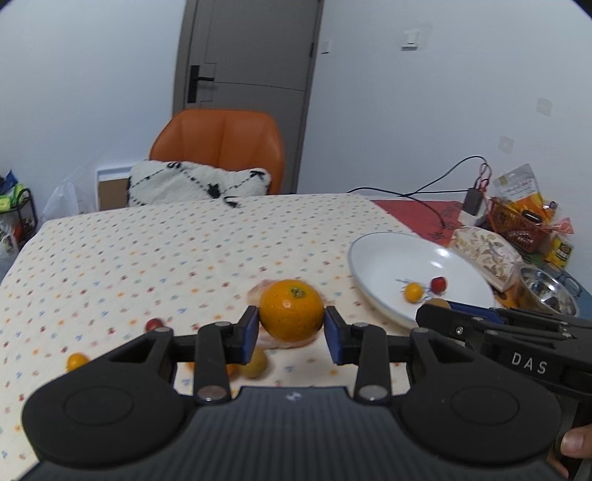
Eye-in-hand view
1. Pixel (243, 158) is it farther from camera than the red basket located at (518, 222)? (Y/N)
Y
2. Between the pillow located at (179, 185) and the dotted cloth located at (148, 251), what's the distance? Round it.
0.51 m
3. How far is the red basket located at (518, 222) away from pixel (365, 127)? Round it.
0.93 m
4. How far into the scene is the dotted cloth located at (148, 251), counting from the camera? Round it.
0.35 m
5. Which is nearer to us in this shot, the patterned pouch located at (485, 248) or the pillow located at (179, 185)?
the patterned pouch
